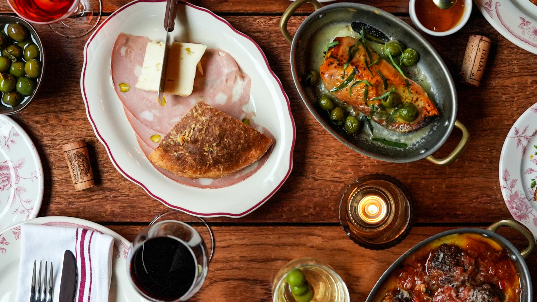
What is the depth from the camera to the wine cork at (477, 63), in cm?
81.5
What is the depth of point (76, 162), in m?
0.82
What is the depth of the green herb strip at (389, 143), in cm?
81.6
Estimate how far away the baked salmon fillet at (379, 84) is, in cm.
80.4
